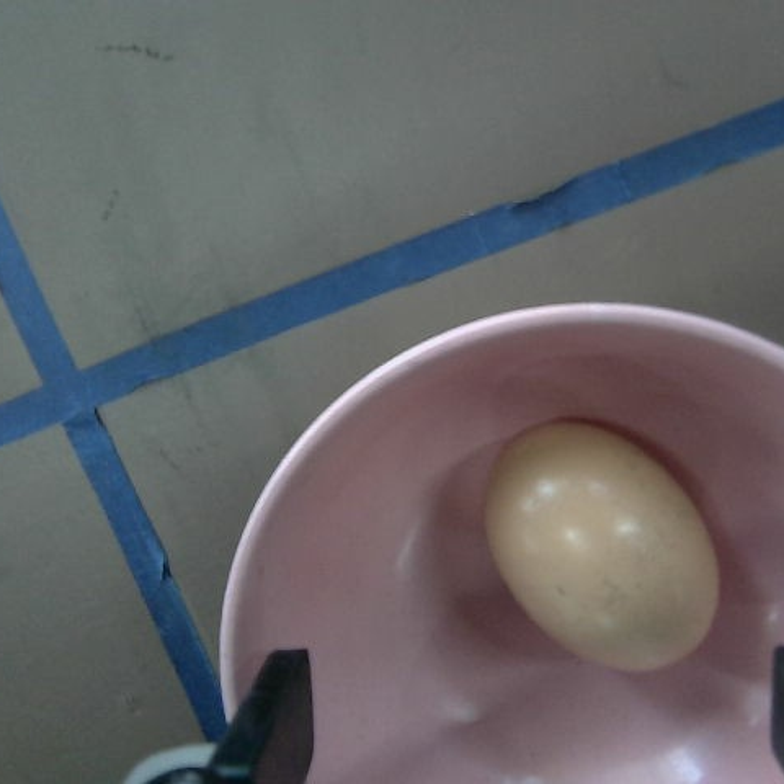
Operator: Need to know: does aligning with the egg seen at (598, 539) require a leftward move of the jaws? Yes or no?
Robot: No.
